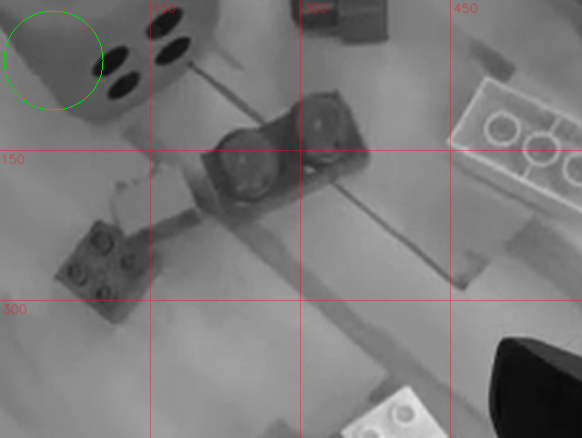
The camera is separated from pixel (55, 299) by 363 mm.
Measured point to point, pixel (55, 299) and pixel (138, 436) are 70 mm apart.
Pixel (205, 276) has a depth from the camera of 364 mm.
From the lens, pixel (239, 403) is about 352 mm away.
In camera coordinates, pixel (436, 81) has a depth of 379 mm.
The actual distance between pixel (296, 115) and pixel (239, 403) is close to 120 mm.
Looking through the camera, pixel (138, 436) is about 351 mm away.
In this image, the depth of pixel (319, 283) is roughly 362 mm.
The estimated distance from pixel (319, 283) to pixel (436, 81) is 99 mm.
